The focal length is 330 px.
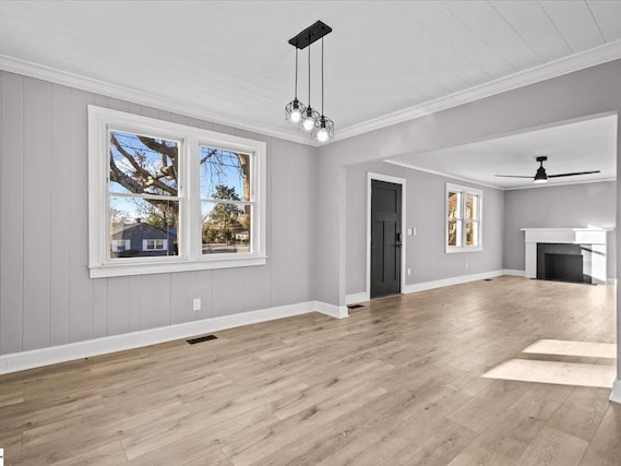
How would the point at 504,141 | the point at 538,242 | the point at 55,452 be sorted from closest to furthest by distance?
1. the point at 55,452
2. the point at 504,141
3. the point at 538,242

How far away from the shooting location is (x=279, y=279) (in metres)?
4.67

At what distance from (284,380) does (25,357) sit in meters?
2.26

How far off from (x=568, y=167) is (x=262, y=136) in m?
6.30

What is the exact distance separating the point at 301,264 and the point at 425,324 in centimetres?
188

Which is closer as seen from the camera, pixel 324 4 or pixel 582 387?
pixel 324 4

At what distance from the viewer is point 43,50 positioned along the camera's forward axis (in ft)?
8.44

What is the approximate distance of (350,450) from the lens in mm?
1866

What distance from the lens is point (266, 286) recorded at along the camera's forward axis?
14.8ft

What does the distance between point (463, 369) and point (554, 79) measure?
2.60 m

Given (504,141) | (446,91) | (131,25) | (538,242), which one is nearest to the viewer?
(131,25)

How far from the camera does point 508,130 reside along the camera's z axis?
10.1 ft

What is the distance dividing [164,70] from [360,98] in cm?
194

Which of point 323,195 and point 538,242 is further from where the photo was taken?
point 538,242

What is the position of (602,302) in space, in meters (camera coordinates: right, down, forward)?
(5.04, 1.21, 5.90)

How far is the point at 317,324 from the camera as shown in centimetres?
436

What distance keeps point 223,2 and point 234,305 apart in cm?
321

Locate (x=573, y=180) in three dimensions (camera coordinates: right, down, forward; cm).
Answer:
(644, -128, 835)

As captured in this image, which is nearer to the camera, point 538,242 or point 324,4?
point 324,4

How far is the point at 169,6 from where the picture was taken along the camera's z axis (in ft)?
6.78

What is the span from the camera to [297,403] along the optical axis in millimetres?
2367

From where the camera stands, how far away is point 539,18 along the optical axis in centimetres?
223

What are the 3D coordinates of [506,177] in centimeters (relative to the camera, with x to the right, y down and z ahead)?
(450, -128, 776)
